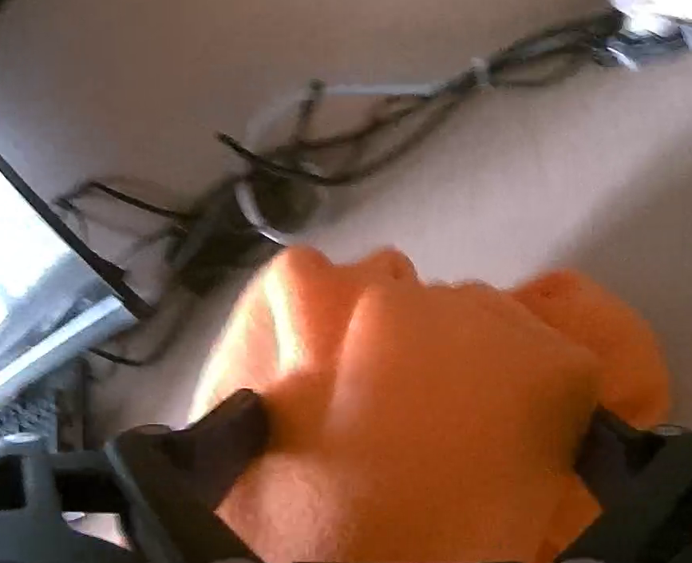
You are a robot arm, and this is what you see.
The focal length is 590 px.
Camera distance of the surface at (393, 452)? Answer in a sentence.
In this image, the depth of the surface at (393, 452) is roughly 114 millimeters.
Camera distance of the surface at (79, 256)? Answer in a sentence.
In this image, the depth of the surface at (79, 256) is roughly 297 millimeters.
Camera distance of the surface at (448, 181)? Answer in a sentence.
In this image, the depth of the surface at (448, 181) is roughly 351 millimeters.
Camera distance of the surface at (124, 98)? Answer in a sentence.
In this image, the depth of the surface at (124, 98) is roughly 448 millimeters.
Camera distance of the surface at (379, 374)? Answer in a sentence.
In this image, the depth of the surface at (379, 374) is roughly 122 millimeters.
Camera distance of the surface at (547, 192)? Answer in a sentence.
In this image, the depth of the surface at (547, 192) is roughly 289 millimeters.
Give the depth of the surface at (467, 124) relative to the camera. Answer in a sentence.
As far as I can tell, the surface at (467, 124) is 375 millimeters from the camera.
The surface at (124, 98) is how far from the surface at (547, 192)? Answer in a sentence.
A straight line from the surface at (547, 192) to the surface at (124, 98) would be 340 millimeters long.
